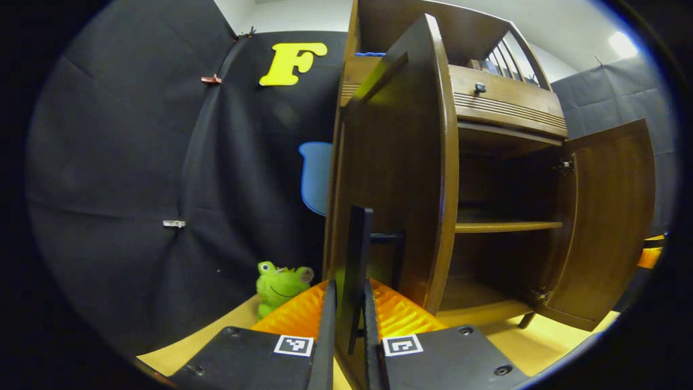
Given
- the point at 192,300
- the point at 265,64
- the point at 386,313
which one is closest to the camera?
the point at 386,313

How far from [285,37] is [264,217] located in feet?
3.45

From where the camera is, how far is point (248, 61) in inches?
31.56

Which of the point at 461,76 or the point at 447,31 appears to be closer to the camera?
the point at 461,76

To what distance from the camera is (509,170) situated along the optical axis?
24.26 inches

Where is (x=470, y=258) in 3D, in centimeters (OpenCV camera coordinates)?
(48.4, 29.5, 72.9)

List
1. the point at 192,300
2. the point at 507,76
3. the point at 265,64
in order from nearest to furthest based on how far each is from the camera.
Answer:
the point at 507,76, the point at 192,300, the point at 265,64

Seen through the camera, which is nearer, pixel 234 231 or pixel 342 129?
pixel 342 129

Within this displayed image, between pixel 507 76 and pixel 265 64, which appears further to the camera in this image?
pixel 265 64

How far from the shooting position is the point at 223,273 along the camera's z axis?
0.77 meters

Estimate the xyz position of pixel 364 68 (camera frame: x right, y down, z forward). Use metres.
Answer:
(0.038, -0.297, 0.382)

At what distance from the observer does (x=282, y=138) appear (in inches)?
32.26

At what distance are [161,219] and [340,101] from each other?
2.460ft

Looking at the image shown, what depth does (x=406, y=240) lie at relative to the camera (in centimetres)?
14.8

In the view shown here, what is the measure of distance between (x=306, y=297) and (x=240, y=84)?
104.0 centimetres

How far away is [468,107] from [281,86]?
0.79 m

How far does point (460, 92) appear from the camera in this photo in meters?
0.36

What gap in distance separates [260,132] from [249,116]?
10.3 cm

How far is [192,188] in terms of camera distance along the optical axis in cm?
72.0

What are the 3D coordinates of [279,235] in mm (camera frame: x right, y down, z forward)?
(-262, 186, 823)

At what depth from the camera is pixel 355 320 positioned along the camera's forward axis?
0.11 m

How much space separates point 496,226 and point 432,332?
0.40 meters

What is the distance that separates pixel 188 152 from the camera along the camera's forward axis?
2.288ft
